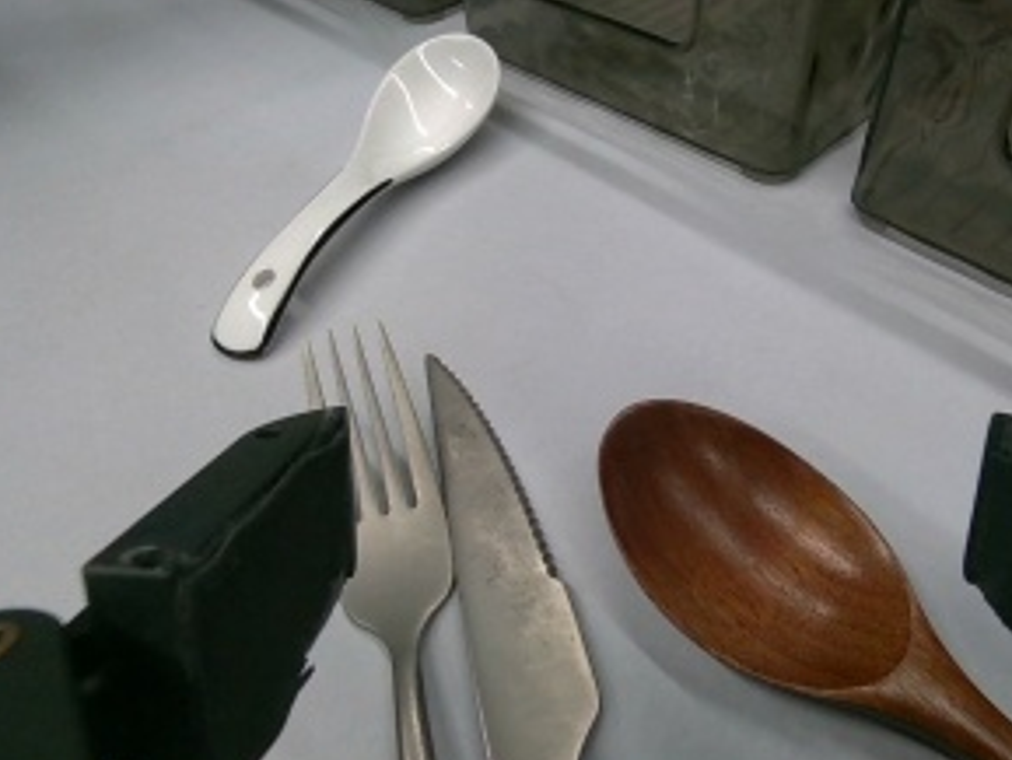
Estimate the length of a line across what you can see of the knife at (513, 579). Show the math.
Physical size ~ 1.9 cm
Opposite edges: (455, 591), (555, 572)
Size in pixels = sqrt((555 - 455)**2 + (591 - 572)**2) = 102 px
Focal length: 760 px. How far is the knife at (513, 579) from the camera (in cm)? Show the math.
Depth = focal length * physical size / size in pixels = 760 * 1.9 / 102 = 14.2 cm
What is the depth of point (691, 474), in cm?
14.3
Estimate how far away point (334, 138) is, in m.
0.262
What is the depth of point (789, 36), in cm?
19.7
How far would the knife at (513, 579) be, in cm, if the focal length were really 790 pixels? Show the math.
Depth = focal length * physical size / size in pixels = 790 * 1.9 / 102 = 14.7 cm
